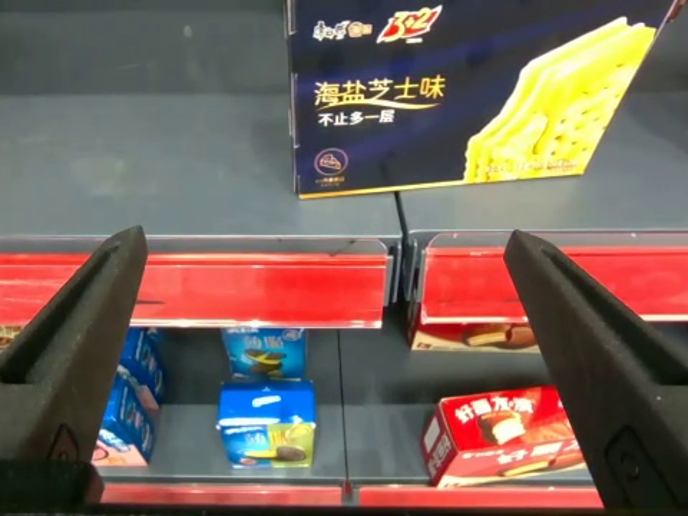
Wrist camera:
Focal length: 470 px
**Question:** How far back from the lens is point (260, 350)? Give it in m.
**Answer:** It's roughly 0.548 meters from the lens.

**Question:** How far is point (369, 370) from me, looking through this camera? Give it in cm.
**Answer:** 62.8 centimeters.

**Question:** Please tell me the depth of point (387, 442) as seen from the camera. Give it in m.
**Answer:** Around 0.574 meters.

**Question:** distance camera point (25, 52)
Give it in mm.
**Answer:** Roughly 345 millimeters.

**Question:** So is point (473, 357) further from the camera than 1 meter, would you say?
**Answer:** nope

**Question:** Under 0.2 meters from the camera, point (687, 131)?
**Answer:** nope

